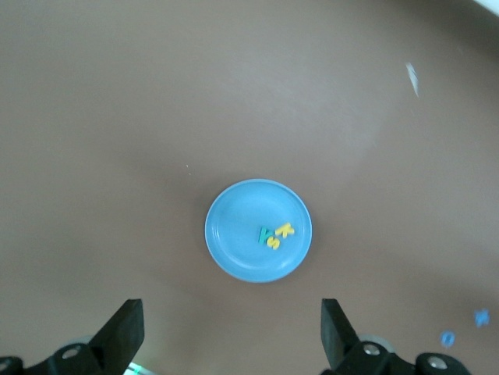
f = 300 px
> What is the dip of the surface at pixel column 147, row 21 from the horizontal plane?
0 deg
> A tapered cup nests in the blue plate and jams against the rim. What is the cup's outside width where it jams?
188 mm
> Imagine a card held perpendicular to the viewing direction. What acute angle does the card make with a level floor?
10 deg
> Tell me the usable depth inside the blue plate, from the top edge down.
21 mm
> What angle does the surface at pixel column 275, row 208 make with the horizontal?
1 deg
